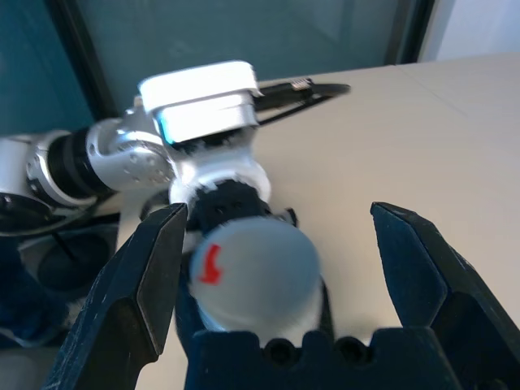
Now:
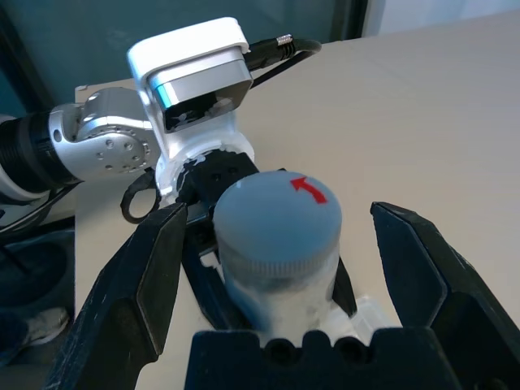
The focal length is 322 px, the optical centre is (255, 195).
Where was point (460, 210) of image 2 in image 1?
[498, 257]
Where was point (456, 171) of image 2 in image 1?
[500, 214]
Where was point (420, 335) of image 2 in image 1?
on the gripper
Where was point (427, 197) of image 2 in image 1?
[463, 238]
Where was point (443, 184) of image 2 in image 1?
[483, 225]
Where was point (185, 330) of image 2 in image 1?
hidden
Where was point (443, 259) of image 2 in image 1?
on the gripper
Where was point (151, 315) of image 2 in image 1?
on the gripper
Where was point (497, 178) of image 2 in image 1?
out of view
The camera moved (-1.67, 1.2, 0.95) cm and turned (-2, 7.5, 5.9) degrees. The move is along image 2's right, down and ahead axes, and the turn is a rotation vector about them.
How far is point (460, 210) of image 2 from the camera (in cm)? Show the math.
Same point in image 1: (498, 257)
Lens distortion: small
With the camera's turn undone = (498, 257) rotated by (2, -7.5, -5.9) degrees = (441, 220)
Disparity in x = 441 − 460 = -19 px
Pixels from centre = 441 − 255 = 186 px
Depth = (focal length × move right − pixels from centre × move ahead) / disparity = (322 × (-1.67) − 186 × 0.95) / (-19) = (-537.74 − 176.7) / (-19) = -714.44 / (-19) = 37.6 cm
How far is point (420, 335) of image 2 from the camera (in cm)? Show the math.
Same point in image 1: it moves with the camera, so can't triangulate
Estimated depth ≈ 6.0 cm
